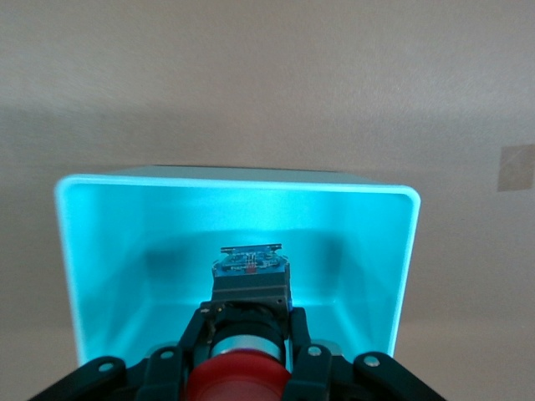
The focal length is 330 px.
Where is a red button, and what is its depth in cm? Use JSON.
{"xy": [238, 378], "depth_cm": 9.7}
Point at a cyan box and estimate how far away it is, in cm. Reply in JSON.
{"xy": [92, 251], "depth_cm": 14.2}
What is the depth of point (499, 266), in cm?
22.8
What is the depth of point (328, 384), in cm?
9.3
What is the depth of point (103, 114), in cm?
18.5
